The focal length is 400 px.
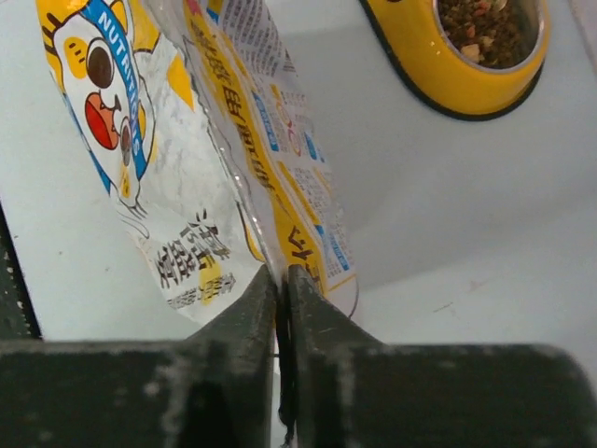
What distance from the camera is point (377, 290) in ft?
1.418

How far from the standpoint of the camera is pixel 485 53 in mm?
469

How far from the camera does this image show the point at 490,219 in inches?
18.66

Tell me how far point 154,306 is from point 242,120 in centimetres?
25.4

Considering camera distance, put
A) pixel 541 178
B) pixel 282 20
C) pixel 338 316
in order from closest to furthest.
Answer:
pixel 338 316 → pixel 282 20 → pixel 541 178

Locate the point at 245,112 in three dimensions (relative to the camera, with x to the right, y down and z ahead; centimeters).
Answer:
(-2.6, -5.4, 19.5)

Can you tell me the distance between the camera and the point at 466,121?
481 mm

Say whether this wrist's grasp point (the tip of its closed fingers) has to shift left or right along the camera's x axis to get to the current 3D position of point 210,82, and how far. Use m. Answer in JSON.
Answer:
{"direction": "left", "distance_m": 0.031}

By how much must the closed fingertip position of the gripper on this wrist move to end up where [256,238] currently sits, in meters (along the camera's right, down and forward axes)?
(-0.010, -0.013, 0.003)

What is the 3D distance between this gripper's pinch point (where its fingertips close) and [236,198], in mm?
34

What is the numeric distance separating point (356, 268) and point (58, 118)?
1.095 ft

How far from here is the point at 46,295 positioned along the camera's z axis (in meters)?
0.358

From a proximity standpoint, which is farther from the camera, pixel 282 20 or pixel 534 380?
pixel 282 20

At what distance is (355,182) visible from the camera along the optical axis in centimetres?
44.0

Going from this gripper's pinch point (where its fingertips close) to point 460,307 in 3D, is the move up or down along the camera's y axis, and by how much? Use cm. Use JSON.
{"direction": "down", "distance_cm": 7.5}

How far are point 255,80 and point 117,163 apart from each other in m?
0.095

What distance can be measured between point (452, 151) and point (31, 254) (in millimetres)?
455

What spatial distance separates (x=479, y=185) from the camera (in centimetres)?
47.6

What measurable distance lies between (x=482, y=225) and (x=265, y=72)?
32.3 cm

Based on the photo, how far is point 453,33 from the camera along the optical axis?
465 millimetres

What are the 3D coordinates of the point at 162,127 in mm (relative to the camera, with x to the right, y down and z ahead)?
(-60, -43, 175)

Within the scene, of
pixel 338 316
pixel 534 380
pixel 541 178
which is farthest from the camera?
pixel 541 178

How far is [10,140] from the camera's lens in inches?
14.37

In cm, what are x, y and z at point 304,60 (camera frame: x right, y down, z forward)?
(0.6, -18.0, 44.2)

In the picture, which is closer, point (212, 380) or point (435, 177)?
point (212, 380)

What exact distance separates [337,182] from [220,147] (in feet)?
0.954
